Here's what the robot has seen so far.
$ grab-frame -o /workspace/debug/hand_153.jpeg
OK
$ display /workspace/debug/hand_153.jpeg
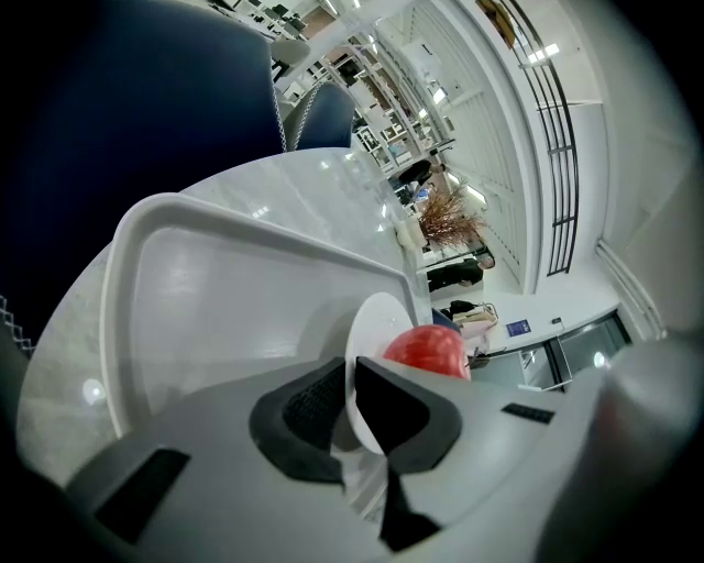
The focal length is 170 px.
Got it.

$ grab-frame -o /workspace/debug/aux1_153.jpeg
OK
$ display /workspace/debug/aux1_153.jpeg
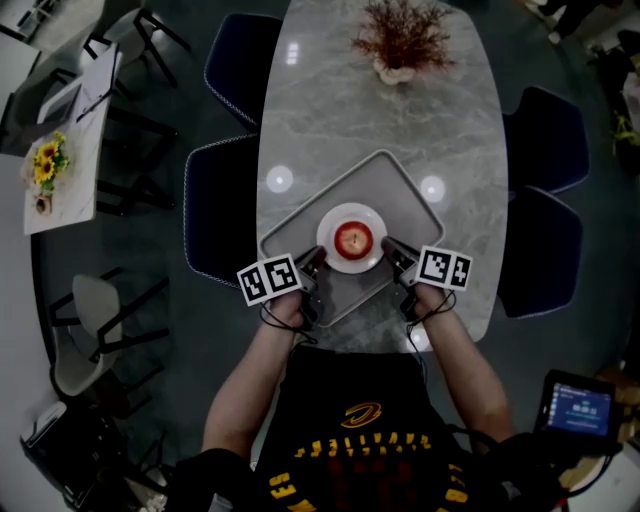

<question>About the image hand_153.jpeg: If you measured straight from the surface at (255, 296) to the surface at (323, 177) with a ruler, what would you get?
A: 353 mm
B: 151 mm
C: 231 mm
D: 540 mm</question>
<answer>C</answer>
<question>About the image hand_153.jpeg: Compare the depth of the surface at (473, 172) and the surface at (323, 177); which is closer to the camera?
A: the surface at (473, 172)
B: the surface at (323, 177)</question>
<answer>B</answer>
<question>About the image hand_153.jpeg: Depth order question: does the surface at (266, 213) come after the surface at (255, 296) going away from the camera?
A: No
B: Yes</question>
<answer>B</answer>
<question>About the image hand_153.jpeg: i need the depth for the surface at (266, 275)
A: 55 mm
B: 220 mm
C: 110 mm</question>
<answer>C</answer>
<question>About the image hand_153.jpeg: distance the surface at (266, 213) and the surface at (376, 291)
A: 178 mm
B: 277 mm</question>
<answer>A</answer>
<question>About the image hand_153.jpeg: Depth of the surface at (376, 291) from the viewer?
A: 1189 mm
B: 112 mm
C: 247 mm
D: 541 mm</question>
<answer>C</answer>
